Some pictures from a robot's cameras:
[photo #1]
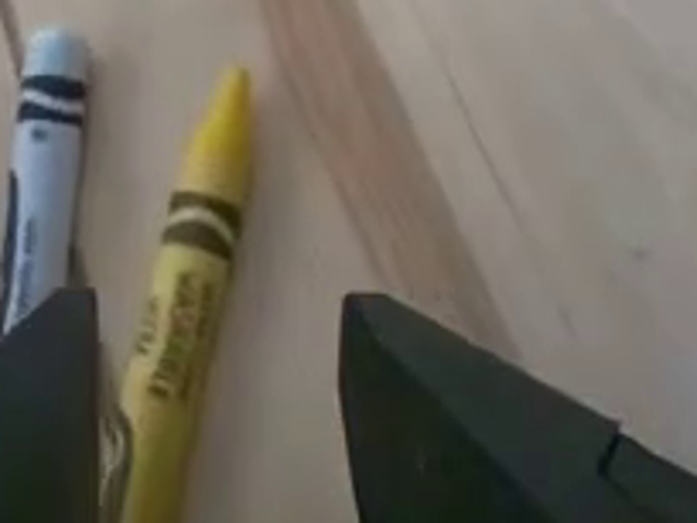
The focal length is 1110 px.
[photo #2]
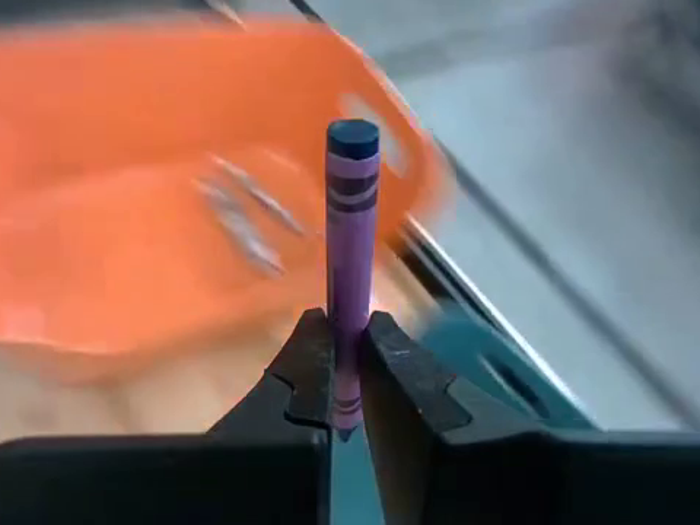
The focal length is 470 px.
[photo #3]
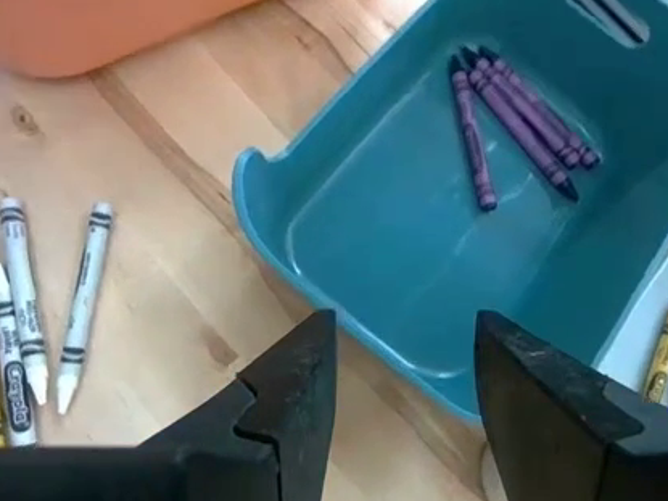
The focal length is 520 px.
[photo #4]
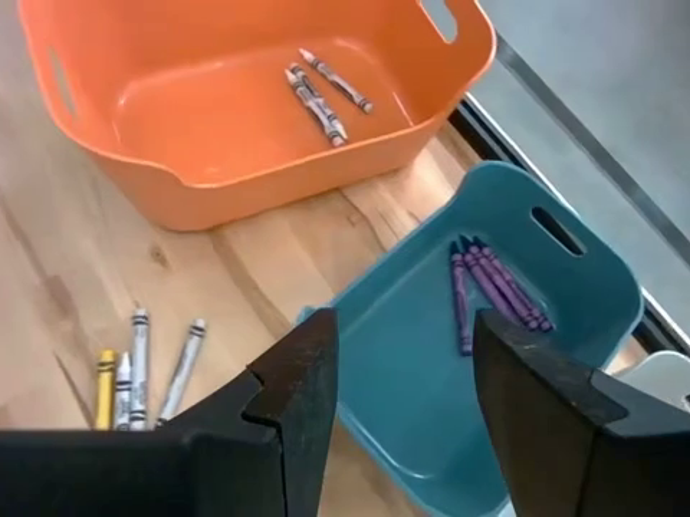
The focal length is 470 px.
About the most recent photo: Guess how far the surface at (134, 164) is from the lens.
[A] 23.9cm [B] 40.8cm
A
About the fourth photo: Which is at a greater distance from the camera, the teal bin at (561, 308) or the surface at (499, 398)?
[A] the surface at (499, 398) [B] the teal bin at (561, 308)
B
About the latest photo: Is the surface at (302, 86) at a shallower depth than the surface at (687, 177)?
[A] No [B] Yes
B
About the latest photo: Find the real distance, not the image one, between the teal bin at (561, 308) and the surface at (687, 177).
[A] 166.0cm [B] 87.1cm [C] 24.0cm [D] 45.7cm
A
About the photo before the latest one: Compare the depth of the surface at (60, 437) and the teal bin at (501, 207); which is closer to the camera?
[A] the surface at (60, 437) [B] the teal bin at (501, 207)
A
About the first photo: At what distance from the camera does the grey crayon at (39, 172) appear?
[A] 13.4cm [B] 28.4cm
A
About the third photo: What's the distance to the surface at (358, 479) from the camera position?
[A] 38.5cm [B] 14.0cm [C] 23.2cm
C
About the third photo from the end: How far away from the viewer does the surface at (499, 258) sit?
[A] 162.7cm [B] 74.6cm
A
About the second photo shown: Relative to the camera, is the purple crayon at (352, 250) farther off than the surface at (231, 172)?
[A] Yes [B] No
B
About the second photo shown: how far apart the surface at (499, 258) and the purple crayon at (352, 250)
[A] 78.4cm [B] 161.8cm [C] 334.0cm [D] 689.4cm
B
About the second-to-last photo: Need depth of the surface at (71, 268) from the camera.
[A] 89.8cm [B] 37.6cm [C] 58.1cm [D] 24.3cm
D
